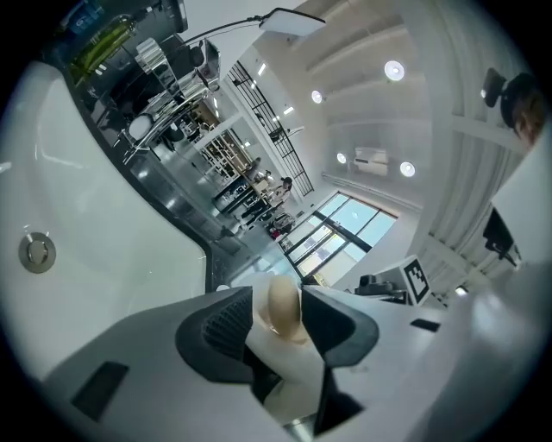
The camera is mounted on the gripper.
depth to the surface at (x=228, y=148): 5.60 metres
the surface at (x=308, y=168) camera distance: 6.67 metres
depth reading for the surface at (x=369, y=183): 5.01 metres
